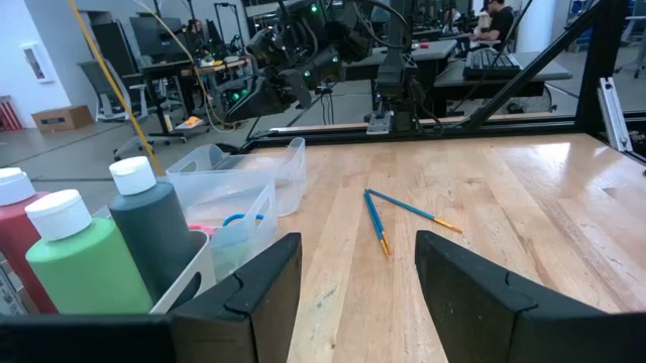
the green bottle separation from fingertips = 7.1 inches
